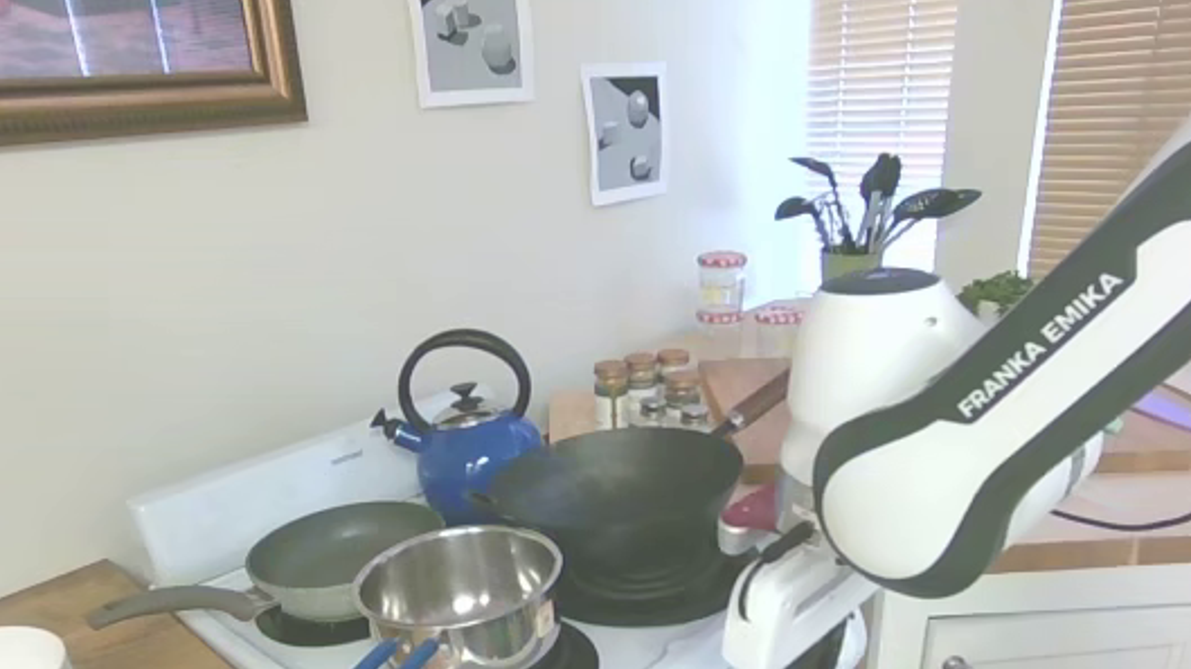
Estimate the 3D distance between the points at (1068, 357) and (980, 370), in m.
0.034
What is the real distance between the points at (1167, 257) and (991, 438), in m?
0.095
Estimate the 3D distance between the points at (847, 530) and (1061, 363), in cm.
12.6
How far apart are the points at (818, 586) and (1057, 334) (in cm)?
26.8
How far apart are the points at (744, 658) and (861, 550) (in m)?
0.163
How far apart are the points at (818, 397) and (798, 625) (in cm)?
15.5
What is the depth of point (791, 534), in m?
0.571
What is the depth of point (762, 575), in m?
0.557
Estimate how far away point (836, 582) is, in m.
0.610
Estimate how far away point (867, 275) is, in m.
0.534
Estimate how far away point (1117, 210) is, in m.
0.345
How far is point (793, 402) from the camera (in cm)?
56.1
